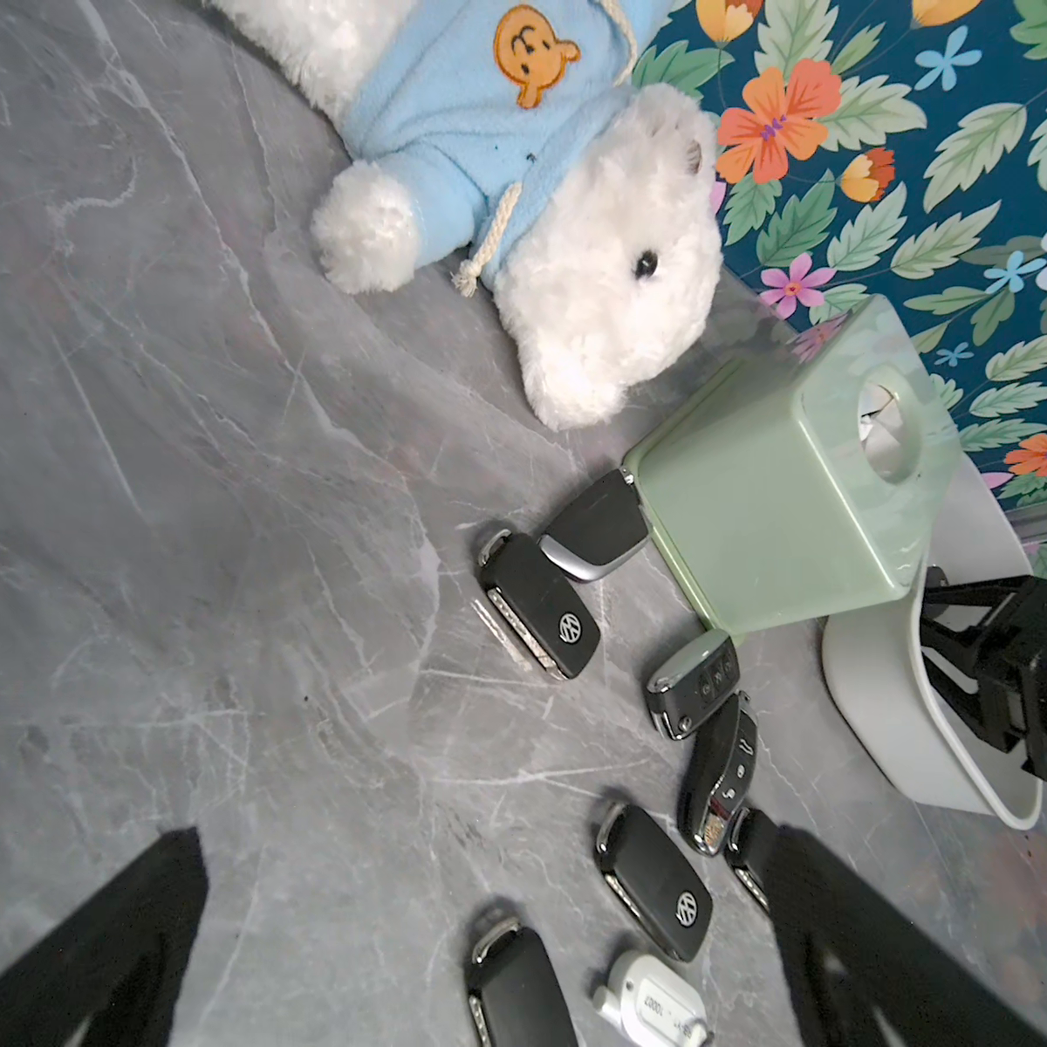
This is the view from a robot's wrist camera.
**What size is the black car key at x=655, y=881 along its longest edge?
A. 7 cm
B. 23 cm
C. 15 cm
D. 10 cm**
A

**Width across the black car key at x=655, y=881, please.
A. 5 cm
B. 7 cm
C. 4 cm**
C

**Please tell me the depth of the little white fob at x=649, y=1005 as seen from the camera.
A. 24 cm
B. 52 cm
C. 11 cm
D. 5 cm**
A

